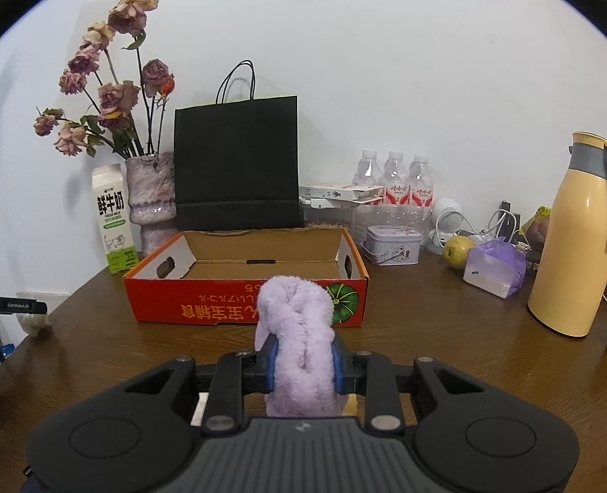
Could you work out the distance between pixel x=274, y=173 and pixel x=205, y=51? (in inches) about 14.9 inches
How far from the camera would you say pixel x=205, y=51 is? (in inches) about 18.8 inches
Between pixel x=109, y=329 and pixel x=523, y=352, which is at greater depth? pixel x=109, y=329
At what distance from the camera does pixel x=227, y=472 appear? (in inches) about 1.6 inches
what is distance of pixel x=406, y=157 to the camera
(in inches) about 23.3 inches
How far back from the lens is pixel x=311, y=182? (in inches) about 24.4 inches
